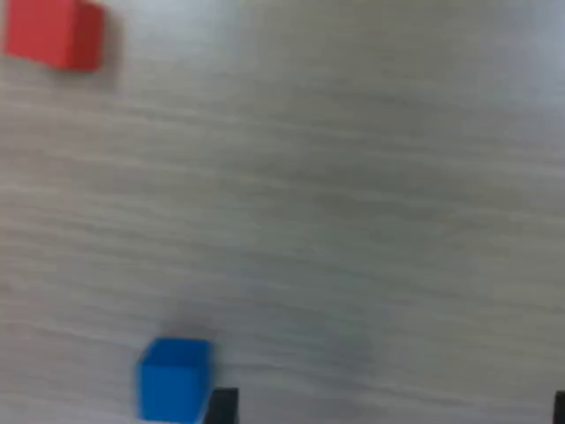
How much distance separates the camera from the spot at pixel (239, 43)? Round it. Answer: The range from the camera to the spot at pixel (239, 43) is 21 centimeters.
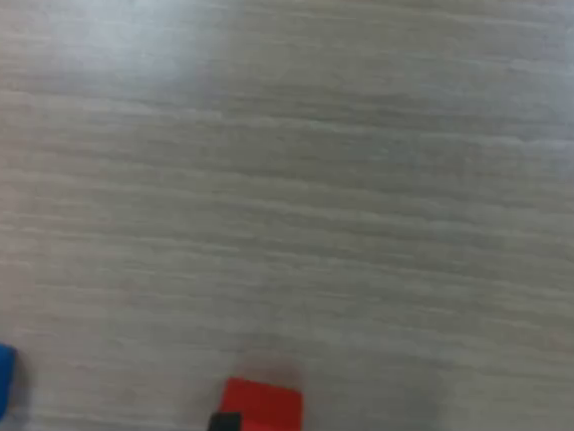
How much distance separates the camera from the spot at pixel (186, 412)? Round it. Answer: The range from the camera to the spot at pixel (186, 412) is 21 centimeters.
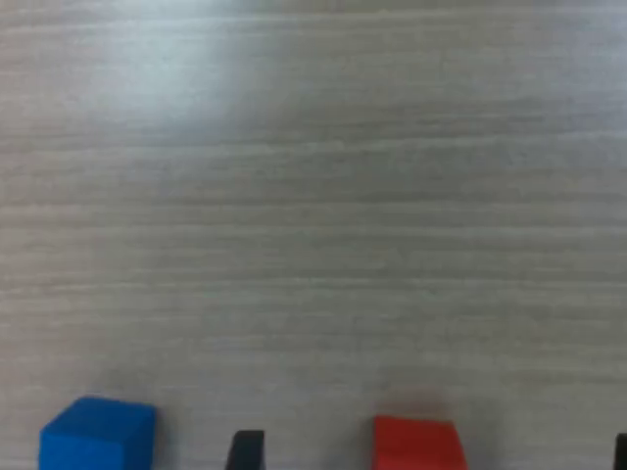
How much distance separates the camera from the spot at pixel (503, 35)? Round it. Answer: The range from the camera to the spot at pixel (503, 35) is 17 centimeters.
